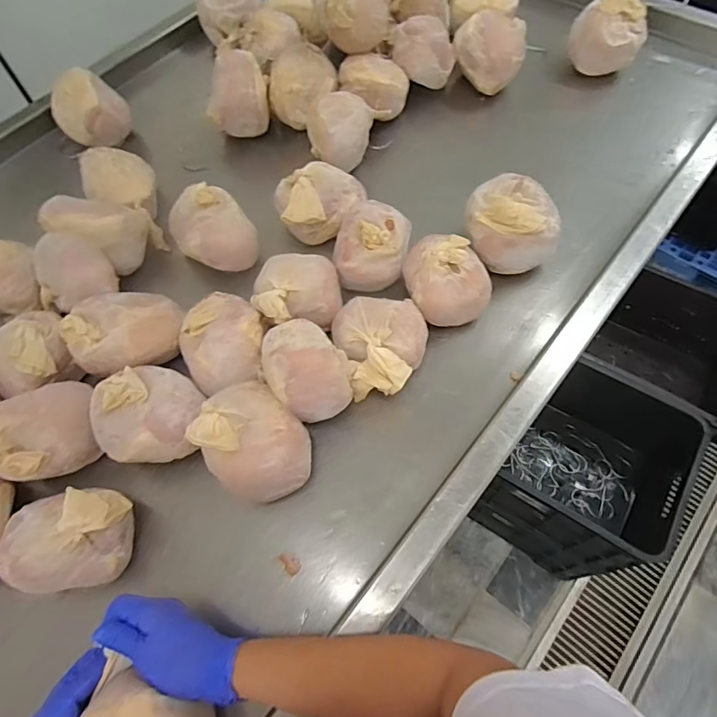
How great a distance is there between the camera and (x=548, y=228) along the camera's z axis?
25.10 inches

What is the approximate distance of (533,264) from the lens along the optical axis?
0.677m

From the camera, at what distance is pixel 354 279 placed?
26.22 inches

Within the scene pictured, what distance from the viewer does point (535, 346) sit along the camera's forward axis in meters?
0.646

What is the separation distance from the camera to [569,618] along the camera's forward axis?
1.292 meters

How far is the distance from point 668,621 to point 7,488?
1528mm

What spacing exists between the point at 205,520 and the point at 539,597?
1.109 metres

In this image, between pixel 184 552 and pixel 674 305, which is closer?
pixel 184 552

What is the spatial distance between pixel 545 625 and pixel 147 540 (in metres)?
1.160

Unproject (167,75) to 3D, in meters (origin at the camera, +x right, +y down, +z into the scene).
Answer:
(-0.396, -0.588, 0.983)

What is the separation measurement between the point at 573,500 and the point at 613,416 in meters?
0.242

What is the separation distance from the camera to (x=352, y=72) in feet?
2.706

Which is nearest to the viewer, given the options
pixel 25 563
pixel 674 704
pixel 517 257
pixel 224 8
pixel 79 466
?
pixel 25 563

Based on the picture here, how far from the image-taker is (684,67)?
882 mm

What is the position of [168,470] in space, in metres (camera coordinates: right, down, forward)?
(-0.251, 0.147, 0.625)

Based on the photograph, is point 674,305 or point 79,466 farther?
point 674,305

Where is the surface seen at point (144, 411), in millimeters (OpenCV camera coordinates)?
(-245, 60, 542)

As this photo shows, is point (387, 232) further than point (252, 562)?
Yes

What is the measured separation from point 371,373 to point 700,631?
1.307 metres

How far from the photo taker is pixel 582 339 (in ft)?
1.999

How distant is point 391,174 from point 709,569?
138.1cm

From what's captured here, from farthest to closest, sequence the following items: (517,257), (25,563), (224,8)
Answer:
(224,8)
(517,257)
(25,563)

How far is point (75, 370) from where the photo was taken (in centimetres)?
66.0
